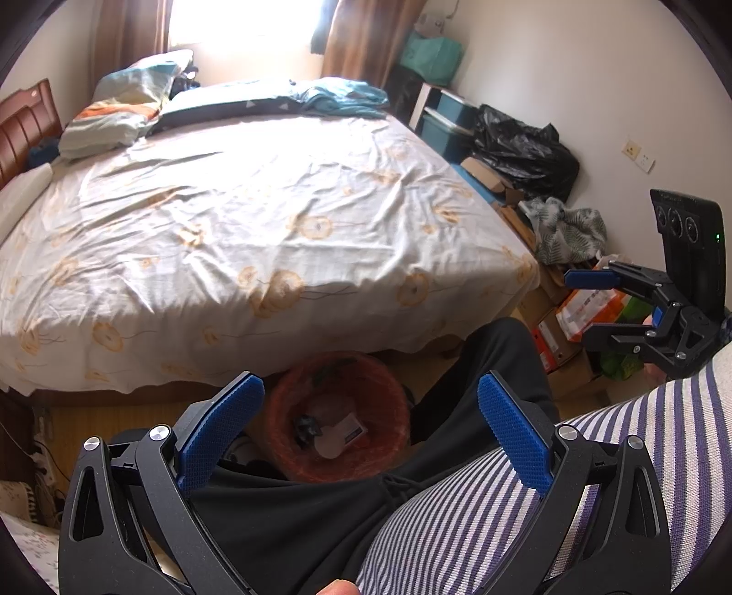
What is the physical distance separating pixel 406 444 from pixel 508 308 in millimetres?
441

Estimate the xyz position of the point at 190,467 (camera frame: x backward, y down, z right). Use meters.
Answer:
(-0.061, 0.050, -0.052)

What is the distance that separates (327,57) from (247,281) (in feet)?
7.325

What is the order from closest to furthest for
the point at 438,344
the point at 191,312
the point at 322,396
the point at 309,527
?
the point at 309,527
the point at 191,312
the point at 322,396
the point at 438,344

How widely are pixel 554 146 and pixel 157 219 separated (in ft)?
5.385

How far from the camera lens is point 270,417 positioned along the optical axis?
0.539 meters

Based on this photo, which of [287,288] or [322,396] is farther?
[322,396]

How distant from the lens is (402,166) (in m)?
0.786

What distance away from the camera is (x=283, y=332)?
0.466 metres

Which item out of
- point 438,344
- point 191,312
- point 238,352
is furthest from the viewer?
point 438,344

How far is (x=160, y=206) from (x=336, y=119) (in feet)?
2.601

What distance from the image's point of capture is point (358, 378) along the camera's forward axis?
68.1 cm

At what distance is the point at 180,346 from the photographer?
0.410 m

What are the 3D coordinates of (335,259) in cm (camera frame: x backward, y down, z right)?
(-48.4, -6.7, -4.9)

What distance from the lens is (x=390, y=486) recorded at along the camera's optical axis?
26.5 cm

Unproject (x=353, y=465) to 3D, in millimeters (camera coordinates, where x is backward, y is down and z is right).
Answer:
(-542, 366, -22)

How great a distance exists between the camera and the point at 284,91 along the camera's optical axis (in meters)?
0.970

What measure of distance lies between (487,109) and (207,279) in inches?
71.24

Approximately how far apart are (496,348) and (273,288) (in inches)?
15.34

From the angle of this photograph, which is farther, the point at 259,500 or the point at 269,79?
the point at 269,79

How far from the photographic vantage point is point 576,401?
102.3 centimetres

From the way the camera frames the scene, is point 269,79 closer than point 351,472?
No

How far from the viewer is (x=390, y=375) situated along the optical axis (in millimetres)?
652
